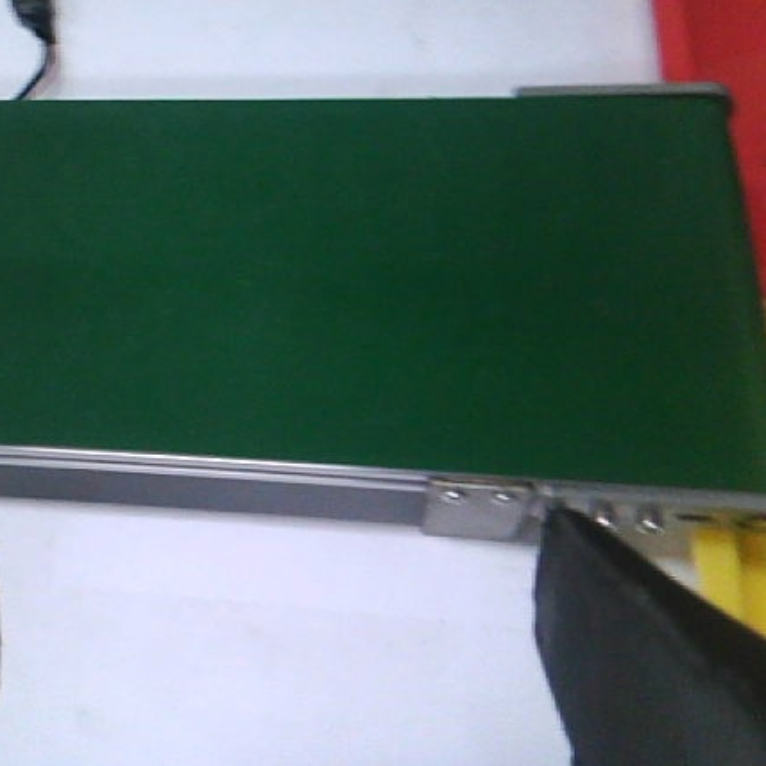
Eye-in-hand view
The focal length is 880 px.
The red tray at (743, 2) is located 43.8 cm from the end effector's fingertips.
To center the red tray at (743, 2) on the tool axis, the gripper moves 22.9 cm to the right and 7.5 cm up.
